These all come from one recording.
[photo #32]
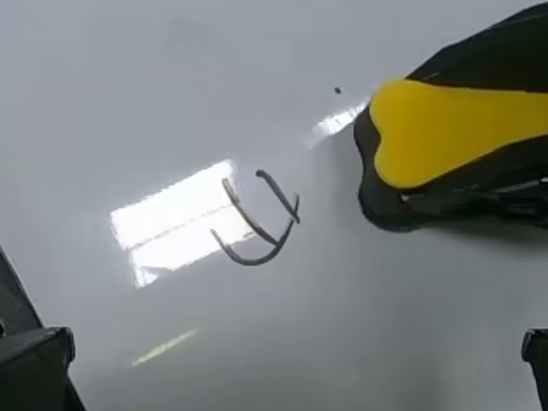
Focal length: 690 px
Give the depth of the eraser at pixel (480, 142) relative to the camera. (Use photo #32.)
16.9 cm
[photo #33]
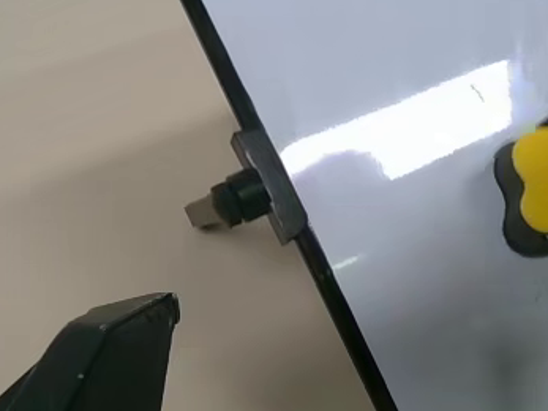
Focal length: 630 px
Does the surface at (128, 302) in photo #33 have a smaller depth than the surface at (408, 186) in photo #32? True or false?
true
